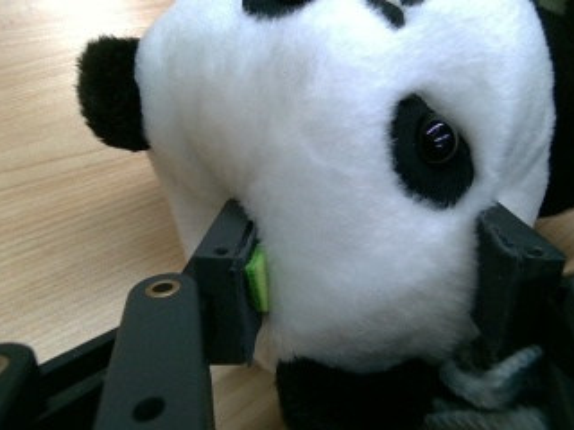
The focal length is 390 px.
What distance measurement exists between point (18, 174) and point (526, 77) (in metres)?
0.175

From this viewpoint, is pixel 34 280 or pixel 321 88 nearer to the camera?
pixel 321 88

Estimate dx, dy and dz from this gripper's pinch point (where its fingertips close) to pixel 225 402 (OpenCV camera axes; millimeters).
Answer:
(-40, 55, 17)

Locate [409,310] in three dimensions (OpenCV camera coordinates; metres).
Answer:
(0.026, 0.021, 0.081)

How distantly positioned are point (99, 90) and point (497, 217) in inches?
3.97

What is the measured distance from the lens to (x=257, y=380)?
0.134 m

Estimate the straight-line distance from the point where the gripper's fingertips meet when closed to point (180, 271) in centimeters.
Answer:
7.1

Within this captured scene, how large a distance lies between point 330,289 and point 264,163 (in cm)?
3.3

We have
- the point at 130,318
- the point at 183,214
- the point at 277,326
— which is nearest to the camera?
the point at 130,318

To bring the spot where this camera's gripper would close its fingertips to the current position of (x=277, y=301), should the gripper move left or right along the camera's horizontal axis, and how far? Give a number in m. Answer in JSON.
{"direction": "left", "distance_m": 0.022}

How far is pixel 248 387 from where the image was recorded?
0.433 feet

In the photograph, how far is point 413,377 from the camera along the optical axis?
88mm

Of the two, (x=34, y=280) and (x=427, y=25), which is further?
(x=34, y=280)

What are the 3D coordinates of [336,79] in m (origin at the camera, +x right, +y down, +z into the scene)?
(0.010, -0.028, 0.081)

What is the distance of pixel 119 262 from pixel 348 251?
97 mm

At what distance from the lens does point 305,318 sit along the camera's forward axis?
0.082m

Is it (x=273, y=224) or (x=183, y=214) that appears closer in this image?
(x=273, y=224)

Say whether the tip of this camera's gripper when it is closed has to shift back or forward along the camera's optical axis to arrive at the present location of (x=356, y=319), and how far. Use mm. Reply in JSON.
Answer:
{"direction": "back", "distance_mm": 29}

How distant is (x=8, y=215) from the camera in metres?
0.148

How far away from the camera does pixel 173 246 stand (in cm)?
15.4

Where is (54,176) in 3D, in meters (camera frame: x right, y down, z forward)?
(-0.091, -0.015, 0.160)

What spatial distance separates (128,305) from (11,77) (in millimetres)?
168

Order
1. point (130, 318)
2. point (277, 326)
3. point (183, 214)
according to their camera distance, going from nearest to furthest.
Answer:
point (130, 318)
point (277, 326)
point (183, 214)

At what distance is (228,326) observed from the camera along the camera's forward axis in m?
0.078

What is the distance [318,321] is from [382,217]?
0.026 metres

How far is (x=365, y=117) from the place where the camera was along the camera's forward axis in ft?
0.265

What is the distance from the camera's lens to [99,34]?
0.681 feet
